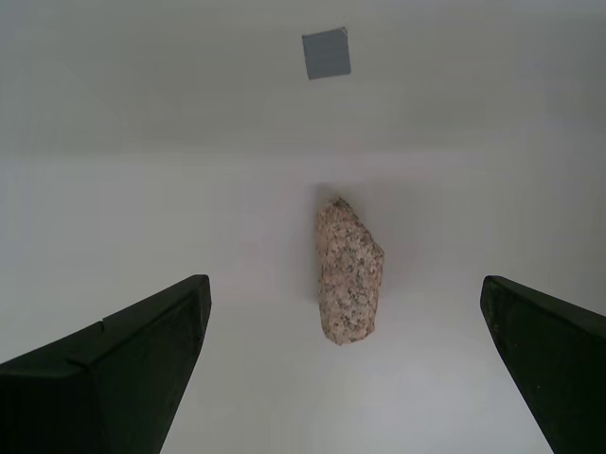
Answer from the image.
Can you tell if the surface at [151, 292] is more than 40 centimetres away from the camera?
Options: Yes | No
No
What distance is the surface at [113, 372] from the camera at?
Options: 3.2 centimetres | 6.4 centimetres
6.4 centimetres
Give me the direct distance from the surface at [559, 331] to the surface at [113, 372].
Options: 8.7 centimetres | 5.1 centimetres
8.7 centimetres
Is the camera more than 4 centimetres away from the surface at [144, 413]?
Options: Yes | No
Yes
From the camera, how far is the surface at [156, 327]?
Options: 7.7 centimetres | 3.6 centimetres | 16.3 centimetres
7.7 centimetres
